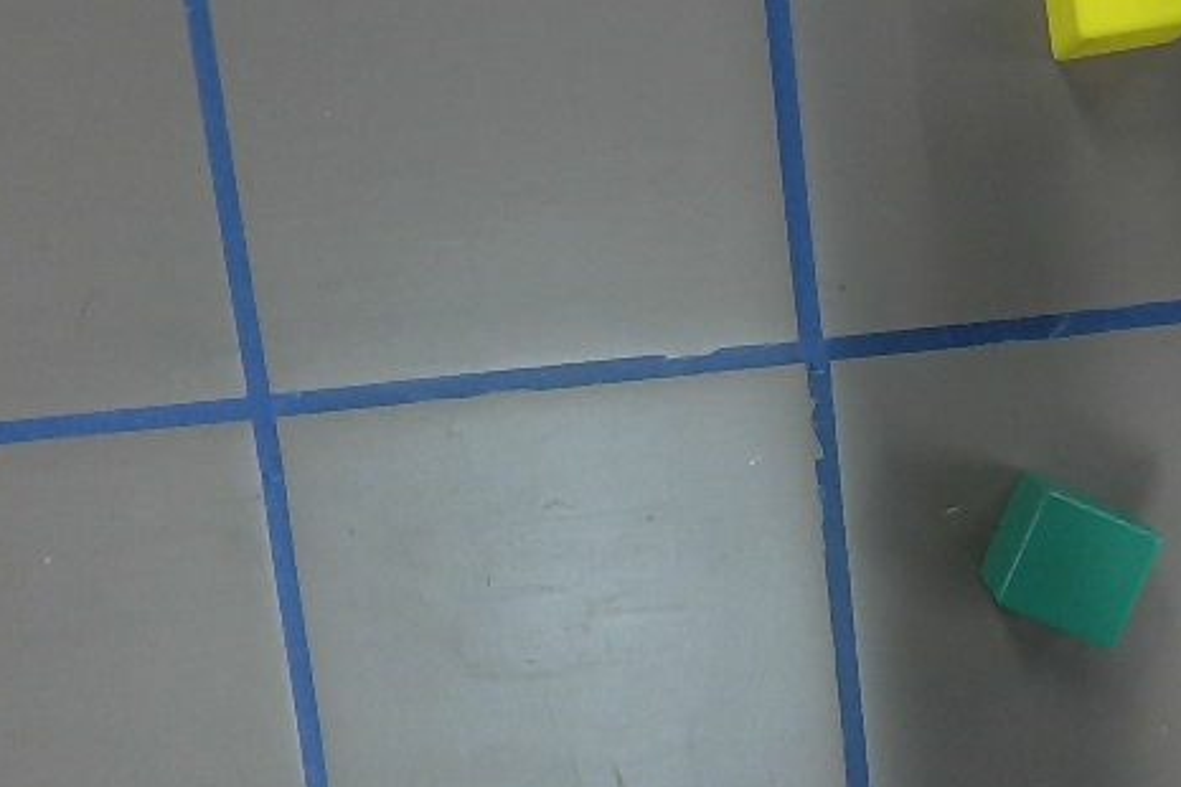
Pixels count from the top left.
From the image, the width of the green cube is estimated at 5.9 centimetres.
